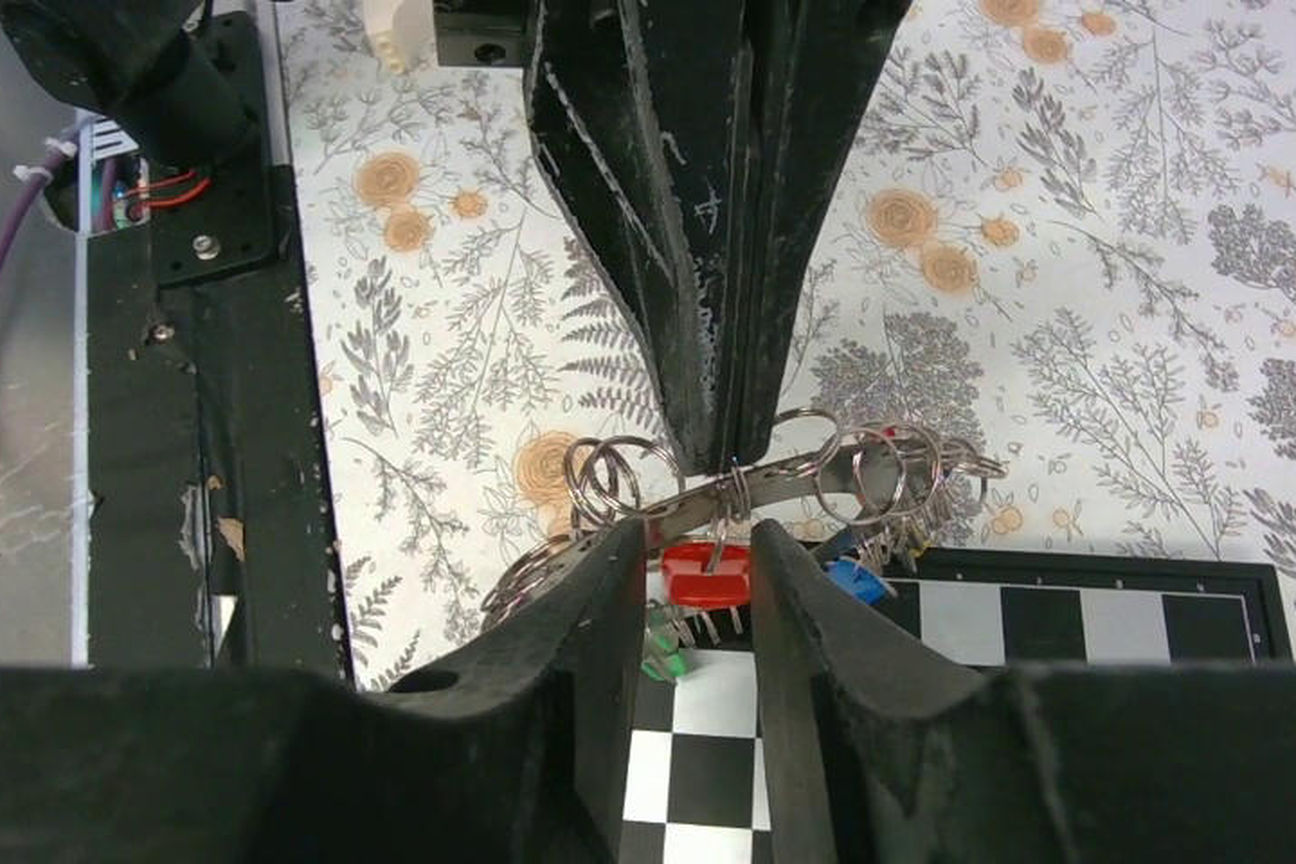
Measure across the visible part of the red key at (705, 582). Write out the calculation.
Actual span ≈ 1.6 cm
Edges: (705, 542), (705, 607)
Apparent span = 607 - 542 = 65 px
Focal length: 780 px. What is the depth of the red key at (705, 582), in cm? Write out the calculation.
Depth = focal length × actual span / apparent span = 780 × 1.6 / 65 = 19.2 cm
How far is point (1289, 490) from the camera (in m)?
0.377
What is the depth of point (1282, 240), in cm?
42.5
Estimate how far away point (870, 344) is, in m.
0.414
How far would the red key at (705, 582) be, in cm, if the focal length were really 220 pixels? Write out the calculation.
Depth = focal length × actual span / apparent span = 220 × 1.6 / 65 = 5.4 cm
